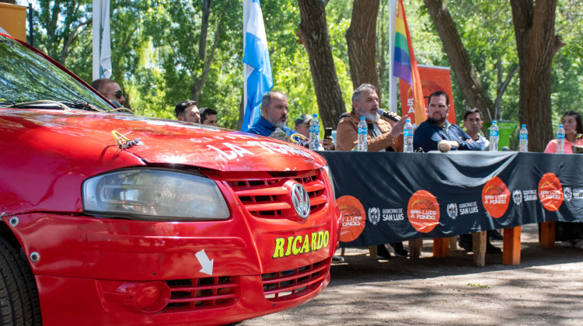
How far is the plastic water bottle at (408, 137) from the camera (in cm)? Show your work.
Opposite edges: (408, 117), (407, 152)
Real size ≈ 34.7 cm
Size in the image = √((408 − 407)² + (152 − 117)²) = 35 px
Focal length ≈ 1310 px
Distance = focal length × real size / size in the image = 1310 × 34.7 / 35 = 1298.8 cm
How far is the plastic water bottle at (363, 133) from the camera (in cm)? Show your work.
Opposite edges: (362, 116), (362, 151)
Real size ≈ 34.2 cm
Size in the image = 151 − 116 = 35 px
Distance = focal length × real size / size in the image = 1310 × 34.2 / 35 = 1280.1 cm
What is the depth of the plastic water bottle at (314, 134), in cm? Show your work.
Opposite edges: (314, 113), (314, 150)
Real size ≈ 35.4 cm
Size in the image = 150 − 113 = 37 px
Distance = focal length × real size / size in the image = 1310 × 35.4 / 37 = 1253.4 cm
